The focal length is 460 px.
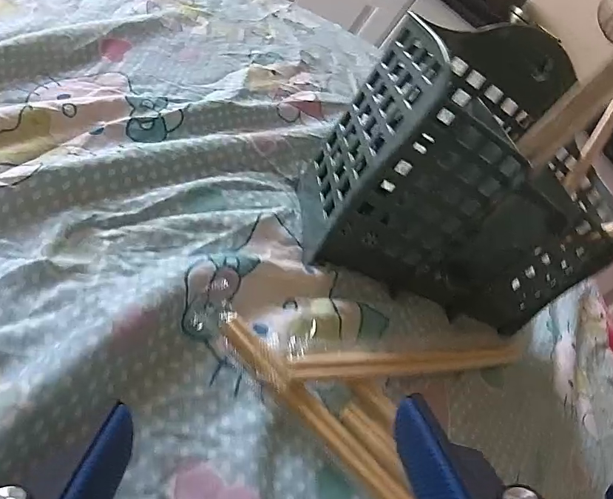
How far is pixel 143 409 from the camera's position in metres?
0.133

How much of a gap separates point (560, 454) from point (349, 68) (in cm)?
41.1

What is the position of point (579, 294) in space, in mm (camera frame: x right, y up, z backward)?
(295, -40, -427)

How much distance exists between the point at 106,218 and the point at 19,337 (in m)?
0.069

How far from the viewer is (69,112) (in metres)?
0.197

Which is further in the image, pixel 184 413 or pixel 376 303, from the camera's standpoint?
pixel 376 303

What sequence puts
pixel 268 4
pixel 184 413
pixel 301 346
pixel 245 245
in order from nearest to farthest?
pixel 184 413 < pixel 301 346 < pixel 245 245 < pixel 268 4

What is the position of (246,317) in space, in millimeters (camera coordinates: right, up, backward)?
(-24, -27, -181)

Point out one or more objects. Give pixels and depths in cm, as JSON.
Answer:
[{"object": "basket", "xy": [444, 196], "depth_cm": 20.6}]

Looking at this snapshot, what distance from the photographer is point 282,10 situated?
0.508 meters

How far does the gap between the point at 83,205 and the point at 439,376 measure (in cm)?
19.2

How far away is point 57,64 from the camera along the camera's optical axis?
21.7 centimetres

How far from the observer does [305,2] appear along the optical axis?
1.066m

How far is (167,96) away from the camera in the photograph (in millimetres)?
250

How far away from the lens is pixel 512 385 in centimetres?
26.3

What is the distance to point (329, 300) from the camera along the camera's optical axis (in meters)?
0.213

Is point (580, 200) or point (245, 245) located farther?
point (580, 200)

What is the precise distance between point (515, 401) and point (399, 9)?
0.892 m
